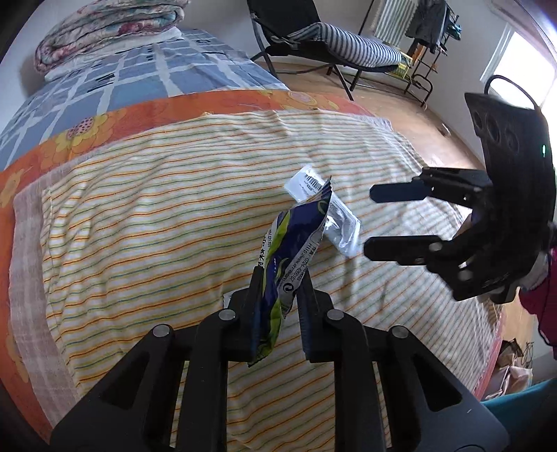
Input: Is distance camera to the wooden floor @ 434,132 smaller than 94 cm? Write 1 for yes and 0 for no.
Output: 0
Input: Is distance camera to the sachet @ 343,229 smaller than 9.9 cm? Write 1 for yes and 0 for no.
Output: 0
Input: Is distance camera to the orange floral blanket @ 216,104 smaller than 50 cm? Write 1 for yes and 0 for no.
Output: 1
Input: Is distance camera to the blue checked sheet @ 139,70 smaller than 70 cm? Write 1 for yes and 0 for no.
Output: 1
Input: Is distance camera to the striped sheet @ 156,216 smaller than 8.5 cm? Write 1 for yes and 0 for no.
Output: 0
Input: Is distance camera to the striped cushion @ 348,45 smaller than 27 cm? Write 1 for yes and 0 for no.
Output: 0
